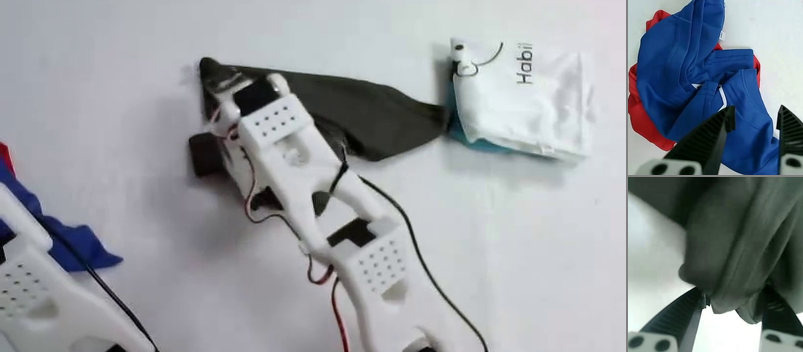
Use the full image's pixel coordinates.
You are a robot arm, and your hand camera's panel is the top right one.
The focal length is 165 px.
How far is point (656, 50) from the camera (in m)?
0.202
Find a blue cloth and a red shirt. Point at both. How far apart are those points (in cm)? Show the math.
Blue cloth: at (681, 73), depth ≈ 18.8 cm
Red shirt: at (640, 113), depth ≈ 21.3 cm
Difference across the image ≈ 7.8 cm
Depth difference = 21.3 − 18.8 = 2.5 cm
Straight-line distance = √(difference across the image² + depth difference²) = √(7.8² + 2.5²) = 8.2 cm
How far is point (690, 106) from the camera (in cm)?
19.5
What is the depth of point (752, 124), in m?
0.223
